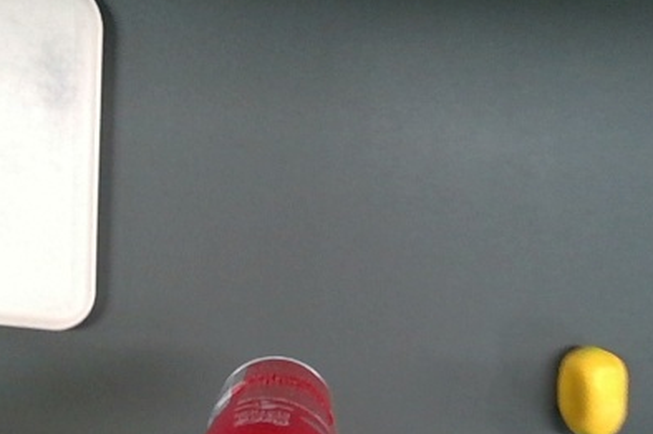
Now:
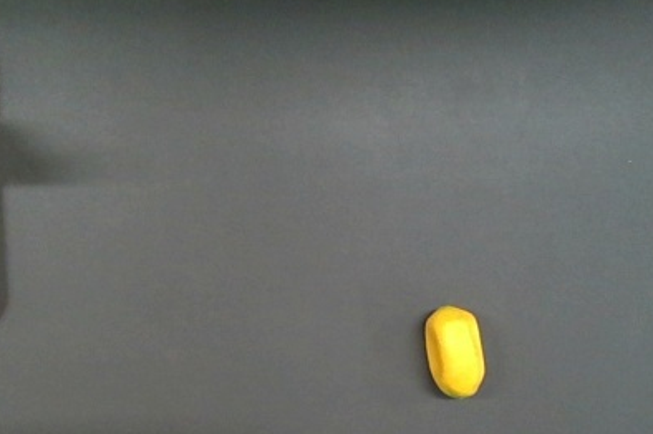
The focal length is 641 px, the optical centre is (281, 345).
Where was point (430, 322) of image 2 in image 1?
[570, 360]
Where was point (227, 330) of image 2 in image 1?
[351, 352]
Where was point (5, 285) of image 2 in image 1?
[107, 287]
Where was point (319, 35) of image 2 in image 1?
[496, 37]
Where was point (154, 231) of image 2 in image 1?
[284, 239]
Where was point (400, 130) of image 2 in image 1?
[567, 153]
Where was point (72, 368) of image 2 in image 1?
[175, 380]
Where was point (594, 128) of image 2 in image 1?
out of view
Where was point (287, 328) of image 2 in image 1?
[415, 355]
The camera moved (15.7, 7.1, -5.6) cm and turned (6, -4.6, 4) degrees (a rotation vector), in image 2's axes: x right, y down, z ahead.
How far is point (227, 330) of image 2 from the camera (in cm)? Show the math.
Same point in image 1: (351, 352)
Lens distortion: small
Without the rotation = (351, 352) rotated by (-6, 4.6, -4) degrees = (407, 413)
Disparity in x = 407 - 227 = 180 px
Pixels from centre = 407 - 281 = 126 px
Depth = (focal length * move right - pixels from centre * move ahead) / disparity = (641 * 15.7 - 126 * (-5.6)) / 180 = (10063.7 - (-705.6)) / 180 = 10769.3 / 180 = 59.8 cm
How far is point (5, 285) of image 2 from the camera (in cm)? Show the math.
Same point in image 1: (107, 287)
Lens distortion: small
Without the rotation = (107, 287) rotated by (-6, 4.6, -4) degrees = (160, 365)
Disparity in x = 160 - 5 = 155 px
Pixels from centre = 160 - 281 = -121 px
Depth = (focal length * move right - pixels from centre * move ahead) / disparity = (641 * 15.7 - (-121) * (-5.6)) / 155 = (10063.7 - 677.6) / 155 = 9386.1 / 155 = 60.6 cm
